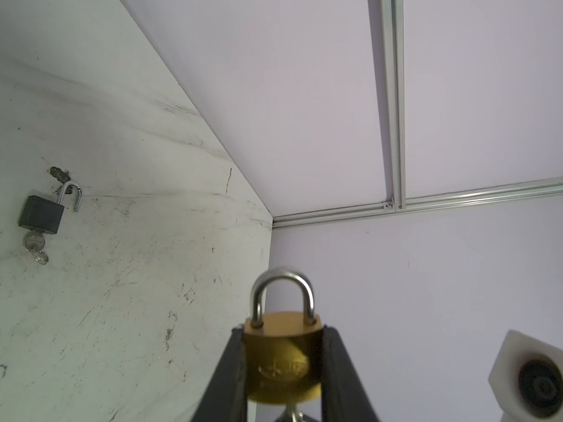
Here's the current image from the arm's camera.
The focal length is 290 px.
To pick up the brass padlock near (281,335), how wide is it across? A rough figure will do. 1 inch
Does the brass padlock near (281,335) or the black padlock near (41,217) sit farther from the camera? the black padlock
